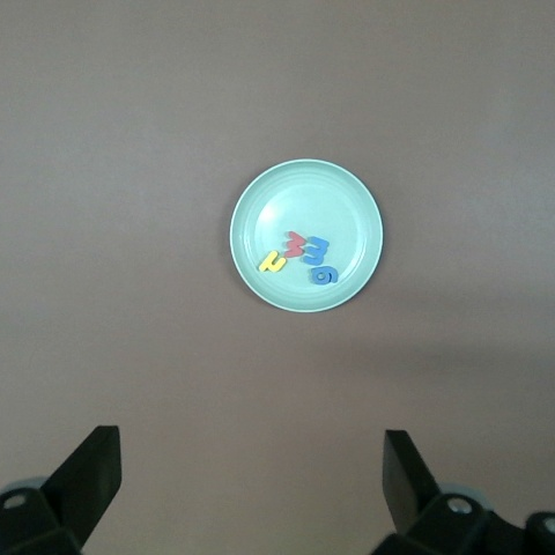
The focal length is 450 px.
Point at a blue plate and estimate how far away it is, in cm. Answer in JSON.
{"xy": [306, 226], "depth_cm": 60.6}
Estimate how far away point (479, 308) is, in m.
0.62
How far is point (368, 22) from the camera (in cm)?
57.8
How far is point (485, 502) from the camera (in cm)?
65.5
